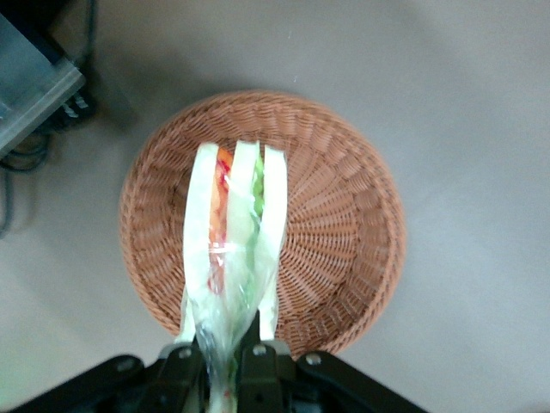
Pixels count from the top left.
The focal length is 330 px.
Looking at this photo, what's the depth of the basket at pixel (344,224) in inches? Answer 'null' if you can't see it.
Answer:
Close to 14.3 in.
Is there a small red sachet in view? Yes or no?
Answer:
No
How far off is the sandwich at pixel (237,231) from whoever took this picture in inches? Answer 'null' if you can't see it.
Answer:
Depth: 5.6 in.
